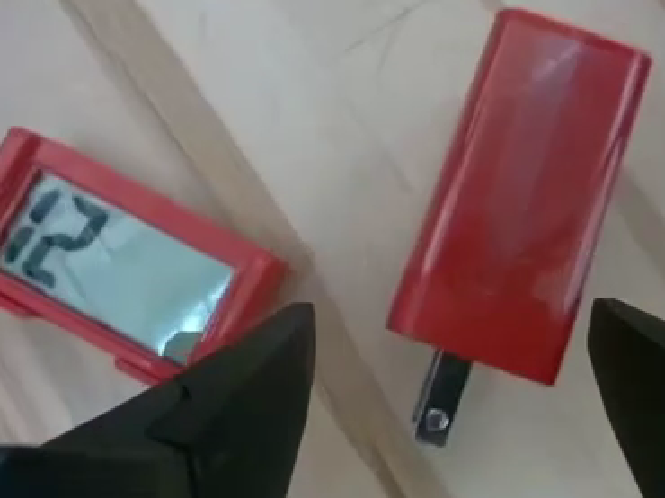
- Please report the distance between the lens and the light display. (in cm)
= 12.1
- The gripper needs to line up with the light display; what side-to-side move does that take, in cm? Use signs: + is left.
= +7.5
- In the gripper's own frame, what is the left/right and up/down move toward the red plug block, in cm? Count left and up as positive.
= (-0.6, +3.1)
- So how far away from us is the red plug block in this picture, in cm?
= 8.4
